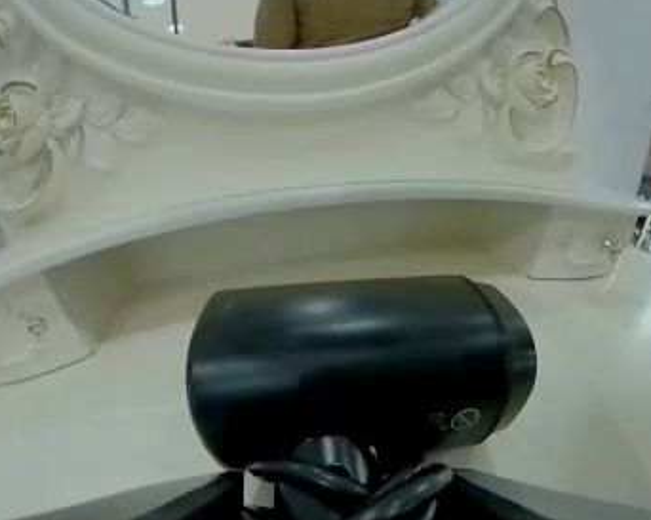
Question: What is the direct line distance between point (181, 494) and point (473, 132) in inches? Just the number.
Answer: 14.2

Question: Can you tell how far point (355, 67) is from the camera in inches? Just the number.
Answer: 9.9

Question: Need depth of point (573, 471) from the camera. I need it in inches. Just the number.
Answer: 3.9

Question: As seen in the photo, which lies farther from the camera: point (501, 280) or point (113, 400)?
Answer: point (501, 280)

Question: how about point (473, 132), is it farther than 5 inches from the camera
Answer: Yep.

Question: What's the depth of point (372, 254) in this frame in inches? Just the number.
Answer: 11.0

